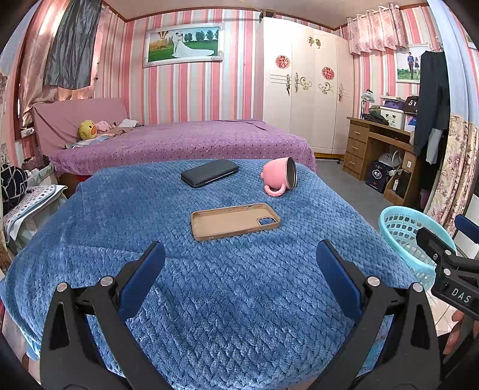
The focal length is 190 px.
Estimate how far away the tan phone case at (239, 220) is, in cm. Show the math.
Real size ≈ 15.3 cm
Edge pixels: (191, 227), (277, 215)
Size in the image = √((277 - 191)² + (227 - 215)²) = 87 px
Distance from the camera = focal length · real size / size in the image = 190 · 15.3 / 87 = 33.4 cm
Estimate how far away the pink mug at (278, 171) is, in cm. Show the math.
Real size ≈ 8.2 cm
Edge pixels: (275, 159), (284, 193)
Size in the image = √((284 - 275)² + (193 - 159)²) = 35 px
Distance from the camera = focal length · real size / size in the image = 190 · 8.2 / 35 = 44.5 cm
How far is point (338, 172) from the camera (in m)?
2.162
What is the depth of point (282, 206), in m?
0.370
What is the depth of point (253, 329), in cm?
14.8
